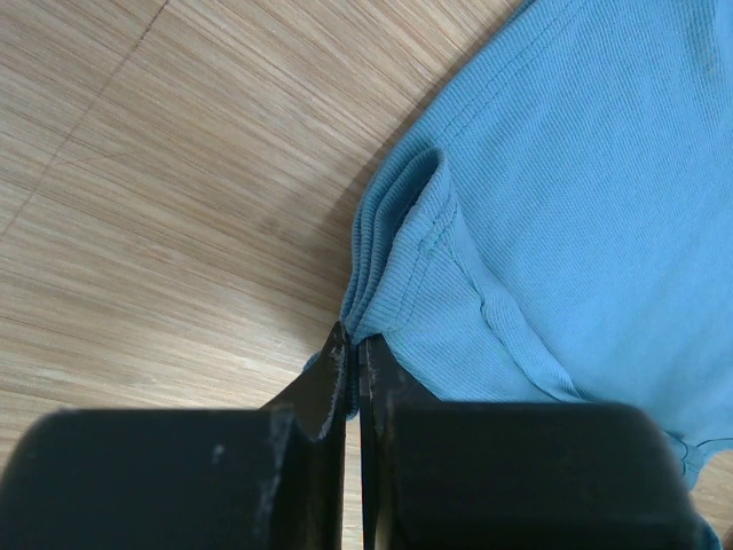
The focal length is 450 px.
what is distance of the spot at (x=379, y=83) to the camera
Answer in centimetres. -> 15 centimetres
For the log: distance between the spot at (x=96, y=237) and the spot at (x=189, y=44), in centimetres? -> 6 centimetres
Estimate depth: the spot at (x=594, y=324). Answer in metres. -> 0.23 metres
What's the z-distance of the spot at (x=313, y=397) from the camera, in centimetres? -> 8 centimetres
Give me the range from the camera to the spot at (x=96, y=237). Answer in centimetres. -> 13 centimetres
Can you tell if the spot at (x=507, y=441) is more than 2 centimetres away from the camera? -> Yep
